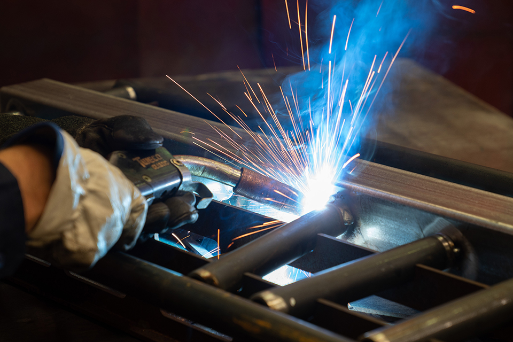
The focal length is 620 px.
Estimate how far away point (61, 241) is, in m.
0.53
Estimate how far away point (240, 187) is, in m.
0.72
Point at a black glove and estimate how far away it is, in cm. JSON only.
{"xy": [138, 140], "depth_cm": 63.6}
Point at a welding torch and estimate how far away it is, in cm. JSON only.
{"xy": [181, 171], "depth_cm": 65.9}
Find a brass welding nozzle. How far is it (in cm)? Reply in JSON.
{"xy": [247, 183], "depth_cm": 71.5}
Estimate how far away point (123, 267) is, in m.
0.58
